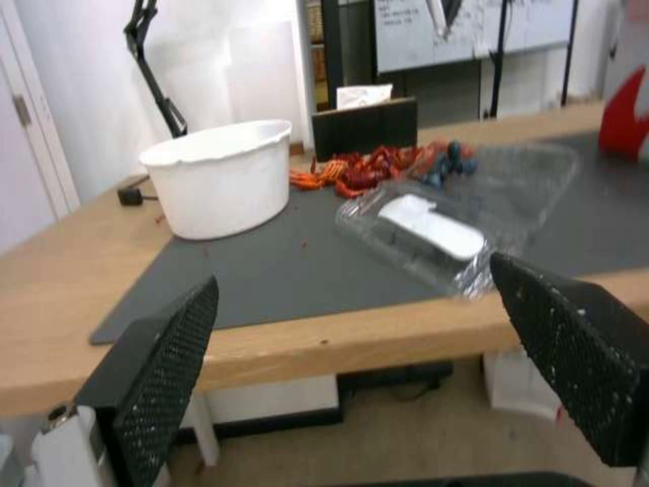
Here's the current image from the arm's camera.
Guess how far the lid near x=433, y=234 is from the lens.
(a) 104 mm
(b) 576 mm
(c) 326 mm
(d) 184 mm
c
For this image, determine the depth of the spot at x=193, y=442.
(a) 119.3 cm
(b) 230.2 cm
a
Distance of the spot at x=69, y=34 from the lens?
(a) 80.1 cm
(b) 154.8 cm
a
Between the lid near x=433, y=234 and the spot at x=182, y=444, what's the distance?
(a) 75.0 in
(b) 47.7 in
b
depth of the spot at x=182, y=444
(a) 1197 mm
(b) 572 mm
a
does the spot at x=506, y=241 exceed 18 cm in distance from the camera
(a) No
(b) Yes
b
